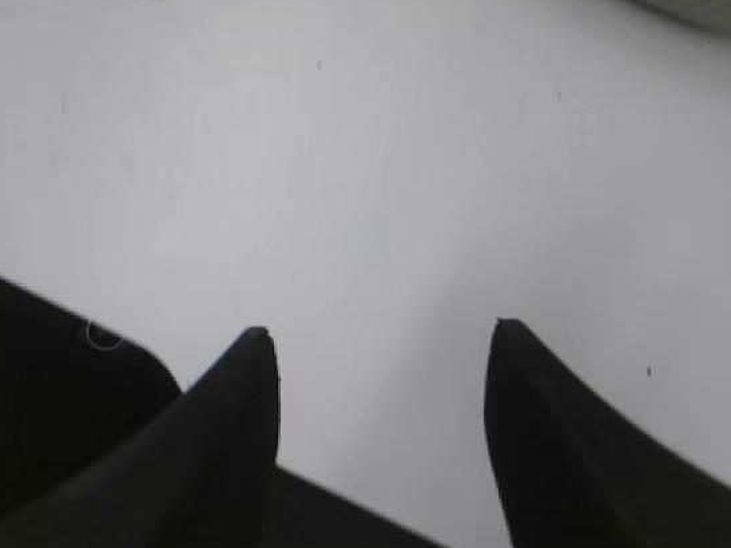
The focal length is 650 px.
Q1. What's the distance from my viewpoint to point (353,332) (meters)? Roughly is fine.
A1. around 0.34 meters

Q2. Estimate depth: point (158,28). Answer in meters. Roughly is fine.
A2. around 0.33 meters

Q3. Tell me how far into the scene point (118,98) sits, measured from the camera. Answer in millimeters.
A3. around 332 millimeters

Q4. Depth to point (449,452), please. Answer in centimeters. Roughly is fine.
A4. around 35 centimeters

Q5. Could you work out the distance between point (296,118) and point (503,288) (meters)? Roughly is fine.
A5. around 0.14 meters

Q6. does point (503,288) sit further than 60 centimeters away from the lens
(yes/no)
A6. no

